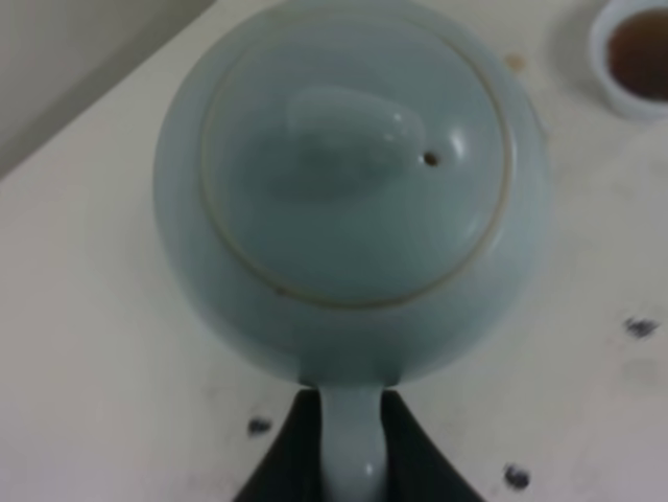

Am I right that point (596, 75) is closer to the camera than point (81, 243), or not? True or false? true
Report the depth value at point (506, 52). 30.5 centimetres
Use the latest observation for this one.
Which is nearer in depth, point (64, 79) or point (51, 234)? point (51, 234)
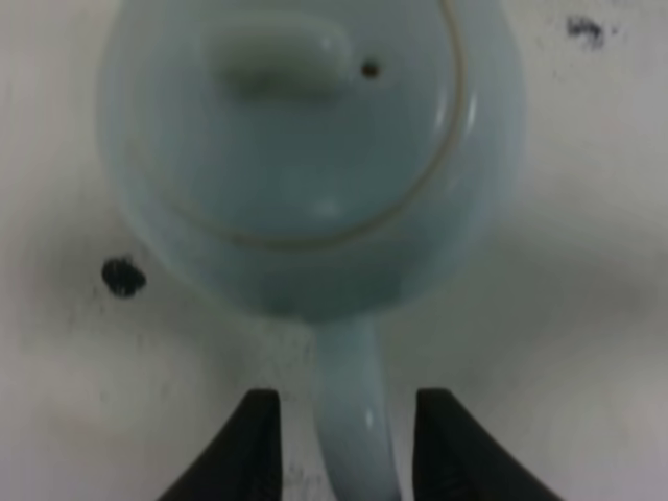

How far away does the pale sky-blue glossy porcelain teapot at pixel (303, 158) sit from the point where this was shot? 16.2 centimetres
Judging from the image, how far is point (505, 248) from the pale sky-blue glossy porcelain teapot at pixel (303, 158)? 5.6 centimetres
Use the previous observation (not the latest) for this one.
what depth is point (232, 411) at 29.4 centimetres
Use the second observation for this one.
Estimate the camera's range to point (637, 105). 15.7 centimetres
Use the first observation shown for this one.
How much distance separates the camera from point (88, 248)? 33.5 centimetres
